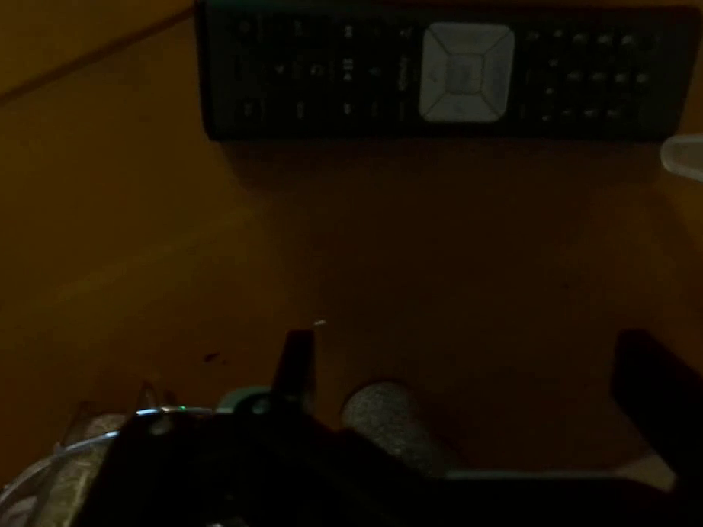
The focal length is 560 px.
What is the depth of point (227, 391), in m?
0.274
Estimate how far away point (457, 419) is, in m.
0.299
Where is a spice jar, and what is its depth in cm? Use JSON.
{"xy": [386, 412], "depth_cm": 26.8}
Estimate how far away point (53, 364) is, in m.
0.256
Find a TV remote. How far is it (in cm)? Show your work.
Pixel: (359, 114)
Edge pixels: (198, 70), (693, 70)
Span in the image = 693 − 198 = 495 px
True span ≈ 19.9 cm
Depth = focal length × true span ÷ span in the image = 560 × 19.9 ÷ 495 = 22.5 cm
